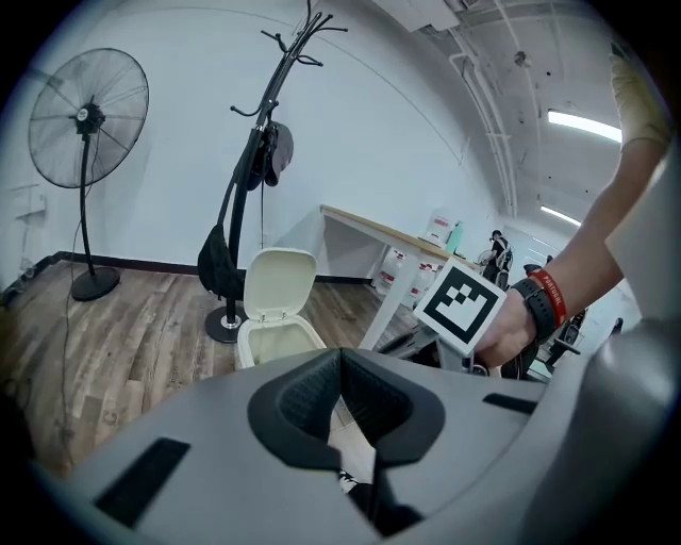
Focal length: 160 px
The bin @ (256, 344) is at a depth of 19.5 inches.
The scene depth at the spot at pixel (262, 130) is 19.6 inches.
In this image, the depth of the coat stand @ (248, 169) is roughly 21.7 inches.
